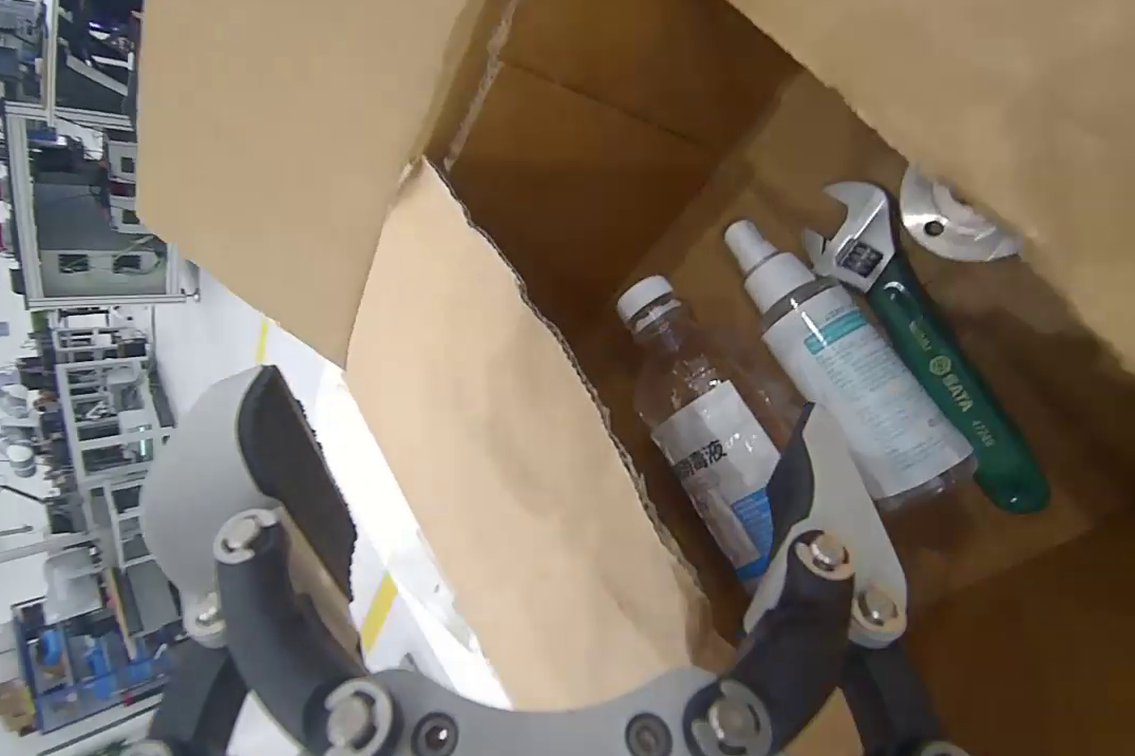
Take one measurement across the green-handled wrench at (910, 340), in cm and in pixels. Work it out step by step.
Actual size: about 15.5 cm
Opposite edges: (826, 188), (1005, 509)
Size in the image = sqrt((1005 - 826)^2 + (509 - 188)^2) = 368 px
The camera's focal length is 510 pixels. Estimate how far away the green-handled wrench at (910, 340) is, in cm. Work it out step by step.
Depth = focal length * actual size / size in the image = 510 * 15.5 / 368 = 21.5 cm
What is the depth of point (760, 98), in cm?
22.9
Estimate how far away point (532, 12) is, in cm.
14.9
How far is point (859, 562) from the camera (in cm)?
8.4
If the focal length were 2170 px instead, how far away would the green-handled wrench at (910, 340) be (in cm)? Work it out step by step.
Depth = focal length * actual size / size in the image = 2170 * 15.5 / 368 = 91.4 cm
